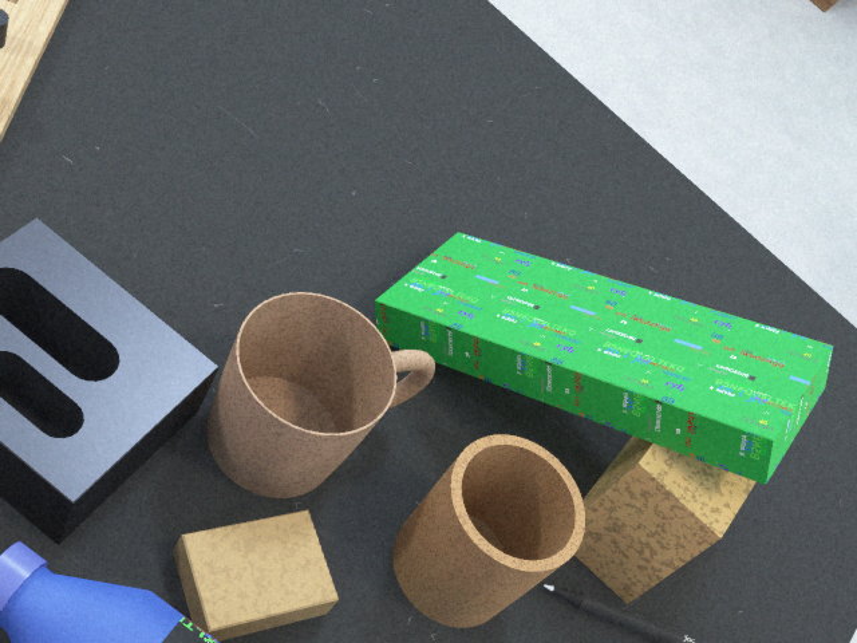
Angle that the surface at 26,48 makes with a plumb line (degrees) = 90
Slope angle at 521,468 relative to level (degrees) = 89
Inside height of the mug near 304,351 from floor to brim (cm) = 7
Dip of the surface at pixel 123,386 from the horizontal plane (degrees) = 0
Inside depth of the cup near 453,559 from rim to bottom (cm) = 6
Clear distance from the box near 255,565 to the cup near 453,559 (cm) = 4
